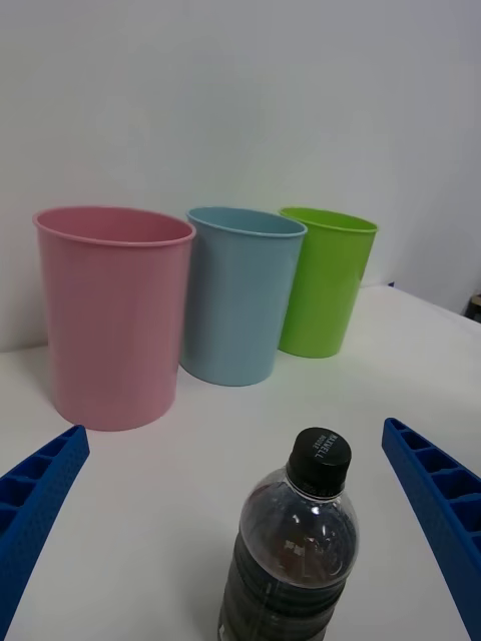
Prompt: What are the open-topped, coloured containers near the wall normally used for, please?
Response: Holding rubbish or waste paper

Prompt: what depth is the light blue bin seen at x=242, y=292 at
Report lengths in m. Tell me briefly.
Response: The camera is 0.504 metres from the light blue bin seen at x=242, y=292.

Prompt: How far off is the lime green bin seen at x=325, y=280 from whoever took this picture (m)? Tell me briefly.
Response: Somewhere near 0.617 metres.

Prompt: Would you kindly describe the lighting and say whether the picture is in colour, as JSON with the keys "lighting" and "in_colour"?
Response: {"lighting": "soft and even", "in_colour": true}

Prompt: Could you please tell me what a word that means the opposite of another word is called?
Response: An antonym

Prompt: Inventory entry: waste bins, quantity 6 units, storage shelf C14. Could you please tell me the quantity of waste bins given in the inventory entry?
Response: The inventory entry gives a quantity of 6 units.

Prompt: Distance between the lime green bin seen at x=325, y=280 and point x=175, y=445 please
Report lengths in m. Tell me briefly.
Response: It comes to 0.336 metres.

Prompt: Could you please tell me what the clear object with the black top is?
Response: It is a plastic bottle with a black cap.

